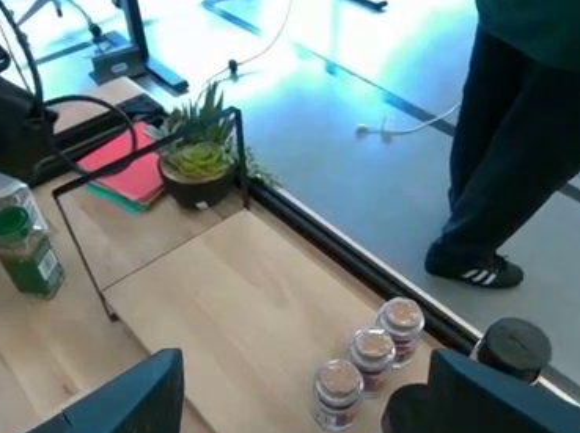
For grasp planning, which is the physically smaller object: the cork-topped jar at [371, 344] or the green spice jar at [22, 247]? The cork-topped jar.
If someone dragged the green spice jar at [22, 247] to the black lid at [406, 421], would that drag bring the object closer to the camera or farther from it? Closer.
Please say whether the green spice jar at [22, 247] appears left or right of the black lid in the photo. Left.
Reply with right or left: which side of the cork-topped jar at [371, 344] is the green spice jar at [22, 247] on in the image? Left.
